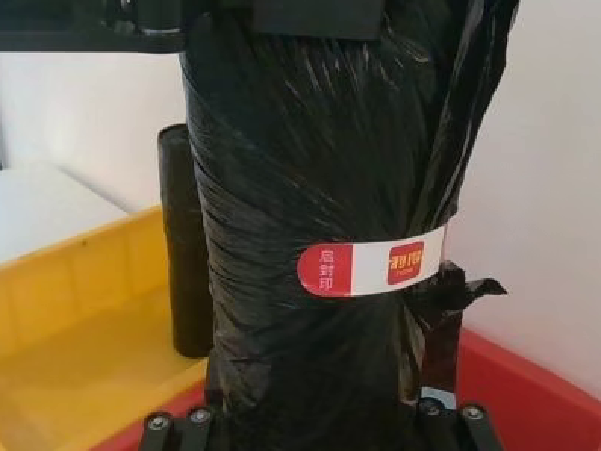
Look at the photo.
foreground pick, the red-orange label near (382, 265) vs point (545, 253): red-orange label near (382, 265)
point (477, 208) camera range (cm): 34.0
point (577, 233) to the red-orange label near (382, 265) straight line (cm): 23.6
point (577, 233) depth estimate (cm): 30.0
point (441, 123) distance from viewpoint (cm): 8.8
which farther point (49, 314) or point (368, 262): point (49, 314)
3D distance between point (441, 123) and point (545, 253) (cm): 25.6
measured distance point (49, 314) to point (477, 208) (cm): 30.8
